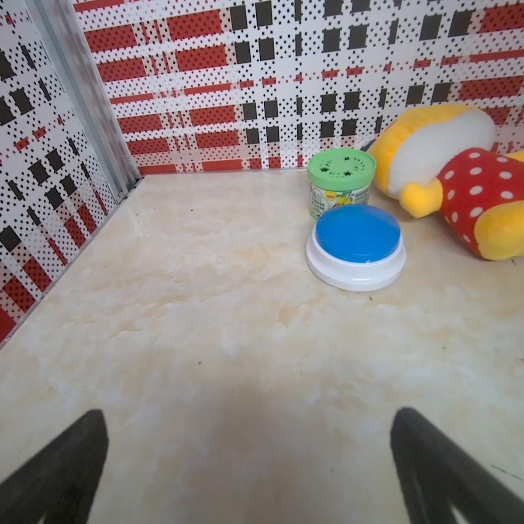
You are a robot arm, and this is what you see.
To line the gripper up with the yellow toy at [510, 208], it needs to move 194 millimetres to the right.
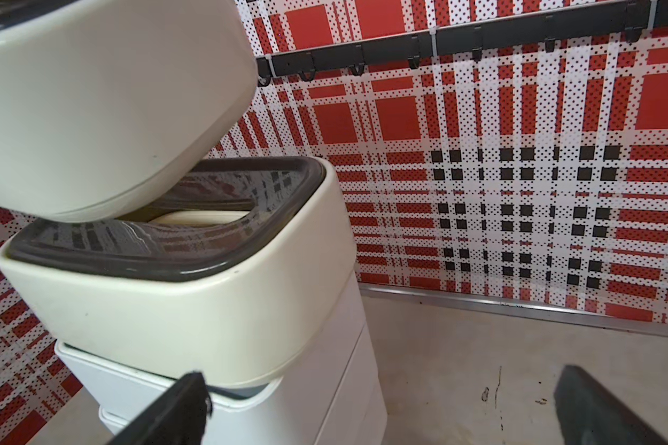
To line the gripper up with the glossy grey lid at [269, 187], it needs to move 62 millimetres to the left.
